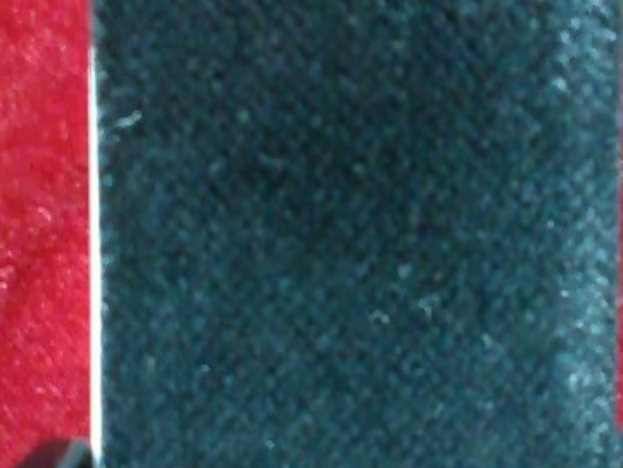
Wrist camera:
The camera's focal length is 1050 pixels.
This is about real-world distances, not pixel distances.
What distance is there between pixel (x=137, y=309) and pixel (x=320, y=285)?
0.017 metres
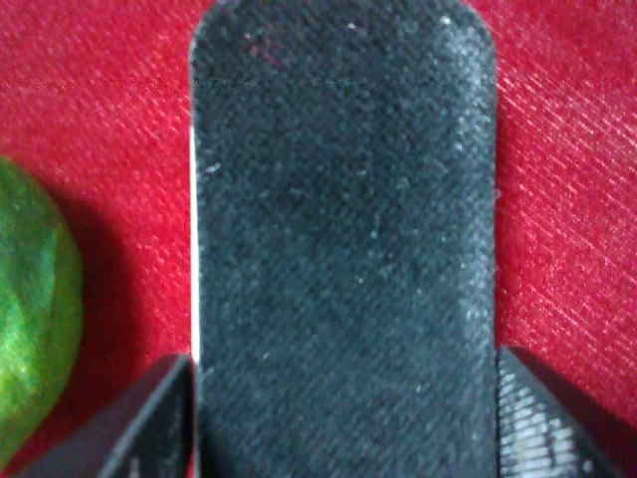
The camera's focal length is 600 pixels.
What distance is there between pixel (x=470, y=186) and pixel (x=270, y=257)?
0.035 metres
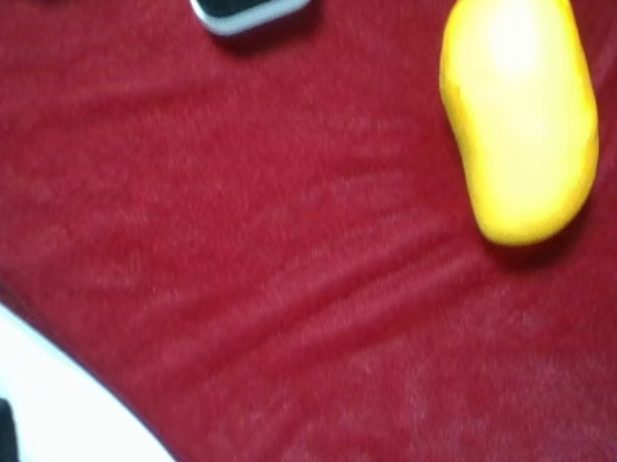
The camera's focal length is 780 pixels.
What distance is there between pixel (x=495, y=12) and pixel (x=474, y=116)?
0.044 metres
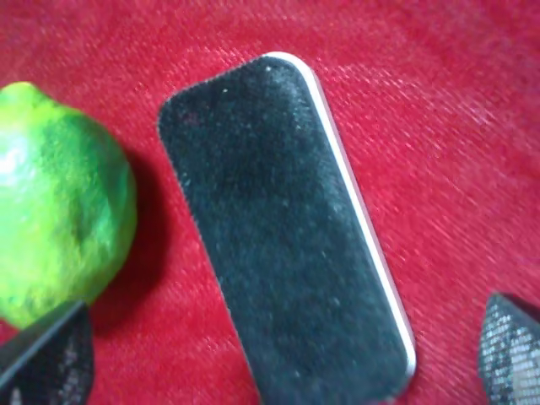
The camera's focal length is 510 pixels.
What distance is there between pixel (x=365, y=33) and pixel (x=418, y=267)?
0.088 metres
